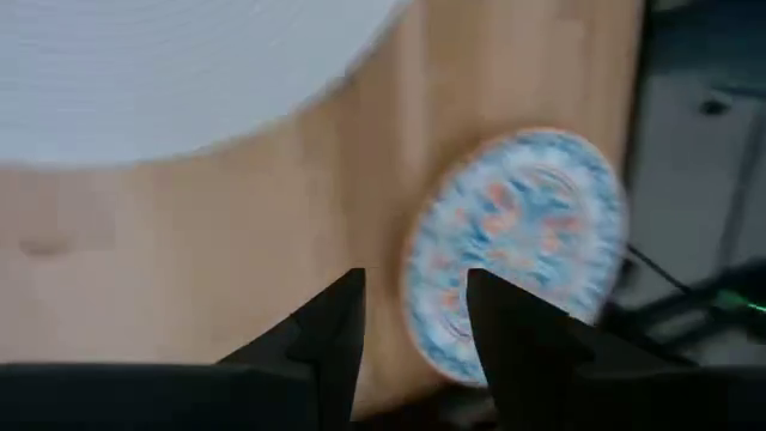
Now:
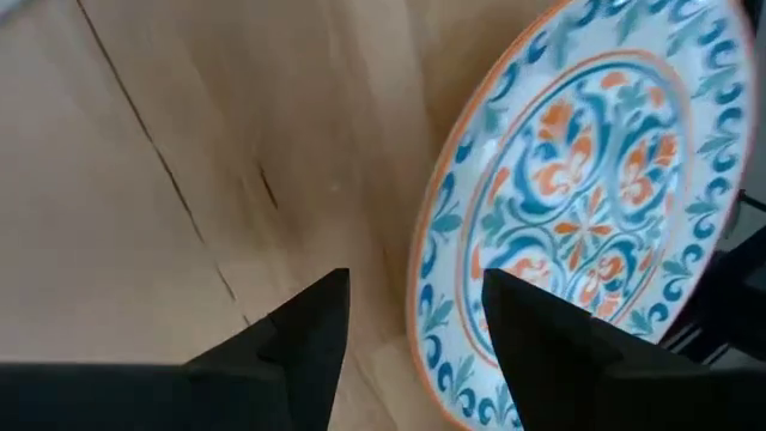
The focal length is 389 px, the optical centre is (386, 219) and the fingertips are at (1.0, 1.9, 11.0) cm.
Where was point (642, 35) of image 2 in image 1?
[547, 157]
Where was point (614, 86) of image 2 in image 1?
[533, 180]
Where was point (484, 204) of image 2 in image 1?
[451, 230]
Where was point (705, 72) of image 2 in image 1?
[590, 182]
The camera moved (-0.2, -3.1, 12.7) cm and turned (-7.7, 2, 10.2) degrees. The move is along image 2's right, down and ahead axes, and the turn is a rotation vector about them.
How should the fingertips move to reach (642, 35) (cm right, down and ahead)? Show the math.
In image 1: (547, 157)
Lens distortion: small
With the camera's turn undone = (547, 157) rotated by (7.7, -2, -10.2) degrees = (518, 76)
Parallax in x = 518 - 642 = -124 px
Pixels from centre = 518 - 386 = 132 px
Depth = (focal length × move right - pixels from centre × move ahead) / parallax = (389 × (-0.2) - 132 × 12.7) / (-124) = (-77.8 - 1676.4) / (-124) = -1754.2 / (-124) = 14.1 cm
Right of the camera ≈ 9.4 cm
Down from the camera ≈ -6.8 cm
Offset = (right, down, depth) - fingertips = (9.4, -6.8, 14.1) - (1.0, 1.9, 11.0) = (8.4, -8.7, 3.1) cm
If I closed now, would that point be between the fingertips? no
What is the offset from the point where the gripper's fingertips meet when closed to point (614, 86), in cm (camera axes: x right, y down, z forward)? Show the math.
In image 1: (533, 180)
Lens distortion: small
With the camera's turn undone = (533, 180) rotated by (7.7, -2, -10.2) degrees = (507, 102)
Parallax in x = 507 - 614 = -107 px
Pixels from centre = 507 - 386 = 121 px
Depth = (focal length × move right - pixels from centre × move ahead) / parallax = (389 × (-0.2) - 121 × 12.7) / (-107) = (-77.8 - 1536.7) / (-107) = -1614.5 / (-107) = 15.1 cm
Right of the camera ≈ 9.0 cm
Down from the camera ≈ -5.2 cm
Offset = (right, down, depth) - fingertips = (9.0, -5.2, 15.1) - (1.0, 1.9, 11.0) = (8.0, -7.1, 4.1) cm
If I closed now, would that point be between the fingertips? no
